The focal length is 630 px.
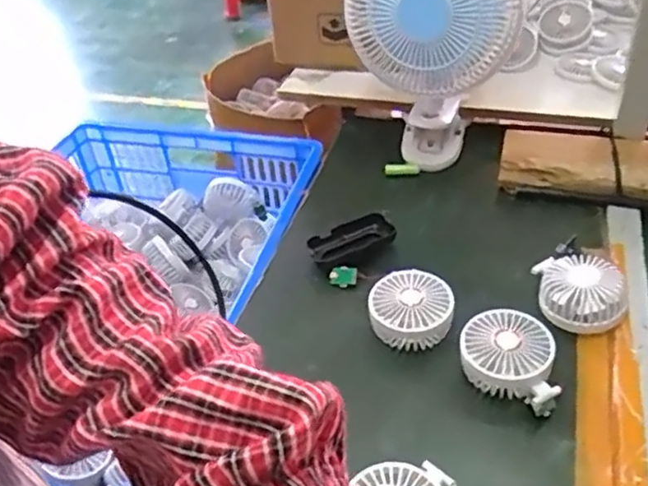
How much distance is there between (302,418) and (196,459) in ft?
0.154

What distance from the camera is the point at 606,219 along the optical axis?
0.771 metres

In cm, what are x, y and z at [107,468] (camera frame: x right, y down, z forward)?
(-26.4, 27.5, 78.0)

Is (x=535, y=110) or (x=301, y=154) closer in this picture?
(x=535, y=110)

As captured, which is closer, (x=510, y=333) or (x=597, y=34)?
(x=510, y=333)

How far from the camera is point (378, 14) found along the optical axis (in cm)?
78.1

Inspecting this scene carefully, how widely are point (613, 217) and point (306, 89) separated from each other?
0.533 metres

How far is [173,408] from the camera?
255 millimetres

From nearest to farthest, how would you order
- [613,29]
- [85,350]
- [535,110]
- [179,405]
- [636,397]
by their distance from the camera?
[179,405]
[85,350]
[636,397]
[535,110]
[613,29]

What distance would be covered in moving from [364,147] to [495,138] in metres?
0.294

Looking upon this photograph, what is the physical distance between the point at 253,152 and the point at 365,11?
0.370m

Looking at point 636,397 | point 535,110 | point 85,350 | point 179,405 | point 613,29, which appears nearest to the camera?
point 179,405

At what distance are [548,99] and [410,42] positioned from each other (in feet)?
0.920

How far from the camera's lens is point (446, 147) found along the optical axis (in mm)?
914

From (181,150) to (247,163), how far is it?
12.2 centimetres

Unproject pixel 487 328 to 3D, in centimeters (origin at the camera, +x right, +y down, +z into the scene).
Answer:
(16.0, 8.4, 61.2)

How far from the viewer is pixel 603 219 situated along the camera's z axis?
773mm

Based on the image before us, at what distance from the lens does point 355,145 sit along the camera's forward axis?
3.901ft

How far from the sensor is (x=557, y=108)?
2.945 ft

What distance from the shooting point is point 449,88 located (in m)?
0.869

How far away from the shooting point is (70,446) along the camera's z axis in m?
0.297

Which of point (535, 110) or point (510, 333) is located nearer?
point (510, 333)

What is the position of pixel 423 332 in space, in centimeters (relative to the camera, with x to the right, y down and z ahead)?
(10.3, 9.3, 65.2)
